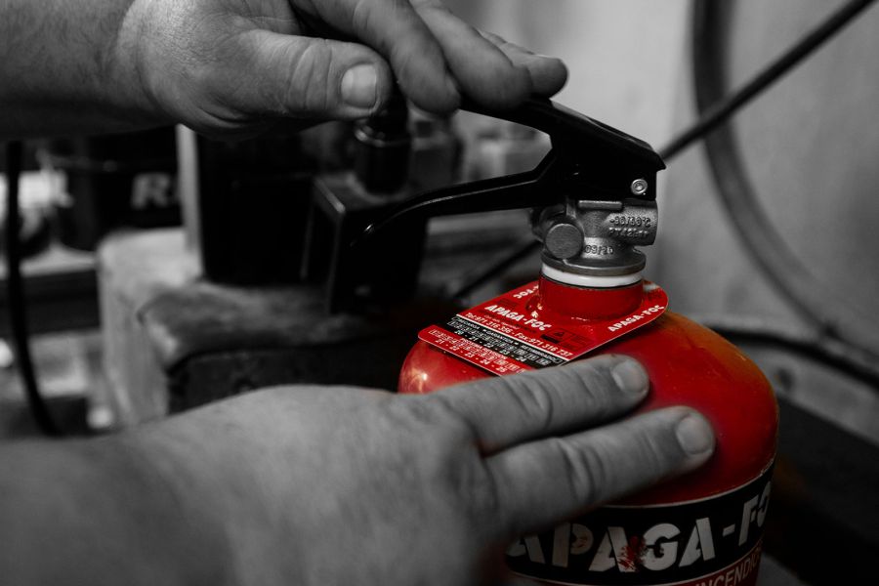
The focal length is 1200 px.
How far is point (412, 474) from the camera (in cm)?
36.5
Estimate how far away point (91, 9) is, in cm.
57.6
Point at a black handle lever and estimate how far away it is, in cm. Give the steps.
Position in the image: (555, 175)
Edges: (355, 242), (648, 146)
Apparent size = √((648 - 355)² + (242 - 146)²) = 308 px
Physical size ≈ 11.5 cm
Depth = focal length × physical size / apparent size = 1200 × 11.5 / 308 = 44.8 cm
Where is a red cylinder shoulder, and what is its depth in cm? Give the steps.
Position in the image: (672, 382)
Edges: (411, 350), (777, 417)
Apparent size = √((777 - 411)² + (417 - 350)²) = 372 px
Physical size ≈ 13.4 cm
Depth = focal length × physical size / apparent size = 1200 × 13.4 / 372 = 43.2 cm
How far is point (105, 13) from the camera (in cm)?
57.3
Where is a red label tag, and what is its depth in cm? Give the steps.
Position in the image: (529, 334)
Edges: (420, 338), (664, 311)
Apparent size = √((664 - 420)² + (338 - 311)²) = 245 px
Physical size ≈ 9.2 cm
Depth = focal length × physical size / apparent size = 1200 × 9.2 / 245 = 45.1 cm
